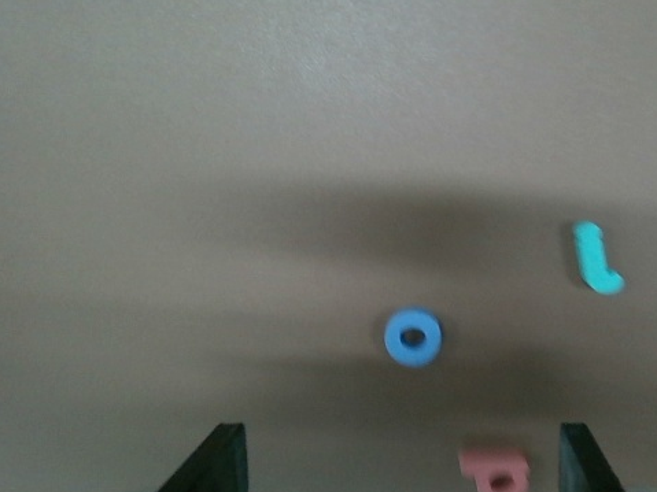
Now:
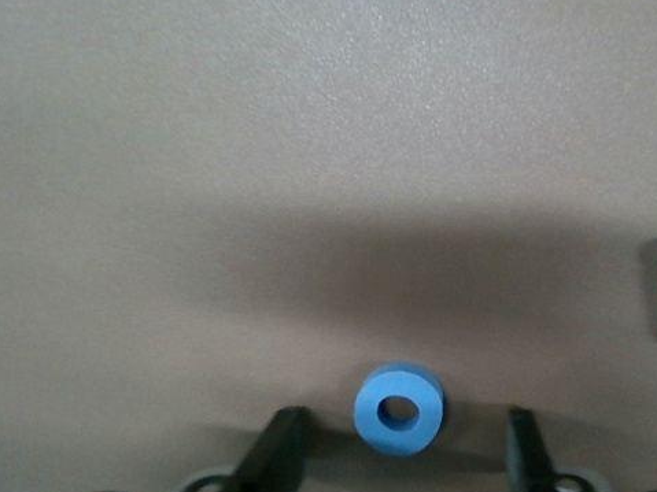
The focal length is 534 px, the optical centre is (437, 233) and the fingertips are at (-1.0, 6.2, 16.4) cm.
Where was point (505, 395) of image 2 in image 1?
[479, 325]
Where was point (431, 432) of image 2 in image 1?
[436, 349]
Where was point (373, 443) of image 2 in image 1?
[400, 360]
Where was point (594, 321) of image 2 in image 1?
[531, 273]
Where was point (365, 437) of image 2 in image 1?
[394, 357]
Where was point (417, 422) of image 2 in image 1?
[426, 344]
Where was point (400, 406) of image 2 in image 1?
[414, 335]
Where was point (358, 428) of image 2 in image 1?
[389, 351]
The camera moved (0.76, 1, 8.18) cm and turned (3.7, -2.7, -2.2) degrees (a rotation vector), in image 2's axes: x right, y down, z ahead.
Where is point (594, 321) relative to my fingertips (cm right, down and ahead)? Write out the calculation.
Match in image 1: (531, 273)
Lens distortion: small
Corrected for the turn = (531, 273) rotated by (-3.7, 2.7, 2.2) degrees = (556, 313)
Parallax in x = 556 - 594 = -38 px
Pixels from centre = 556 - 437 = 119 px
Depth = (focal length × move right - pixels from centre × move ahead) / parallax = (534 × 0.76 - 119 × 8.18) / (-38) = (405.84 - 973.42) / (-38) = -567.58 / (-38) = 14.9 cm
Right of the camera = (x - centre x) × depth / focal length = (594 - 437) × 14.9 / 534 = 4.4 cm
Down from the camera = (y - centre y) × depth / focal length = (321 - 233) × 14.9 / 534 = 2.5 cm
Offset = (right, down, depth) - fingertips = (4.4, 2.5, 14.9) - (-1.0, 6.2, 16.4) = (5.4, -3.7, -1.5) cm
Between the fingers? no
